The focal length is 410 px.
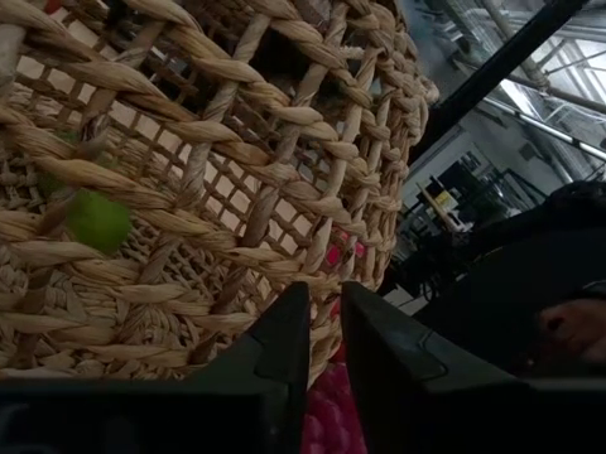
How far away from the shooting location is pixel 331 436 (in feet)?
0.950

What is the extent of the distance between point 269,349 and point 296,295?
0.087 feet

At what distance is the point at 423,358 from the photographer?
0.065m

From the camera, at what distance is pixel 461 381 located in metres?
0.058

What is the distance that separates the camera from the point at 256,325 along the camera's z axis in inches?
2.99

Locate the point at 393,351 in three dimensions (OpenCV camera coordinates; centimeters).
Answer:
(1.5, 2.1, 6.9)

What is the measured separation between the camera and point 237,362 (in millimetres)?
62

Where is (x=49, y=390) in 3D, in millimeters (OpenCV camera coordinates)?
(-21, 13, 33)

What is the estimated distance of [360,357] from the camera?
8.6 centimetres

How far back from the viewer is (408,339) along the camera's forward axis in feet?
0.234

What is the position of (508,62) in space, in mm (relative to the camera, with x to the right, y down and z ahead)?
(354, -284, 713)

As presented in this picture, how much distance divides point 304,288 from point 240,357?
3.7 centimetres

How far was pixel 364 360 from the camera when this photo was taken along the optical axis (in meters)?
0.084

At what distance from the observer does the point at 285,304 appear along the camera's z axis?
8.7 centimetres
